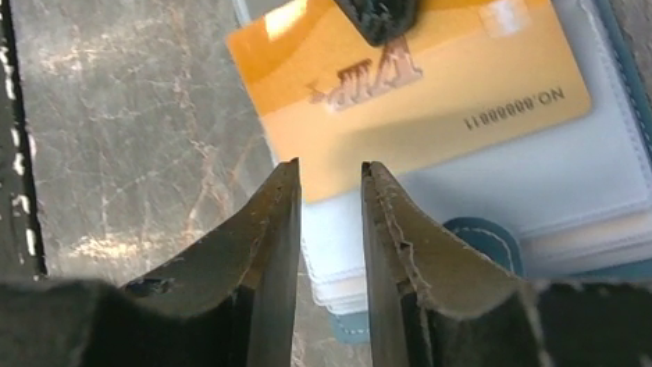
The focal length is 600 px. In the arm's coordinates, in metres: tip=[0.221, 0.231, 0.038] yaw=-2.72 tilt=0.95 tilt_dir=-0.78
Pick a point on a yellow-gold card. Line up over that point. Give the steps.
Yellow-gold card: pixel (406, 103)
Spot straight below the gripper: (380, 160)
Gap right in the picture: about 0.014 m
Gap up in the picture: about 0.018 m
Picture right, in the arm's axes = (cos(yaw), sin(yaw)) = (cos(-2.72), sin(-2.72)) = (-0.912, -0.409)
Picture up, in the arm's axes = (-sin(yaw), cos(yaw)) = (0.409, -0.912)
Move = gap right * picture right + gap up * picture up = 0.014 * (-0.912, -0.409) + 0.018 * (0.409, -0.912) = (-0.005, -0.022) m
Goal = tip + move = (0.221, 0.231) + (-0.005, -0.022) = (0.216, 0.209) m
Length of the move = sqrt((-0.005)^2 + (-0.022)^2) = 0.023 m
Lined up before the move (within 0.02 m)? 0.023 >= 0.02, so no
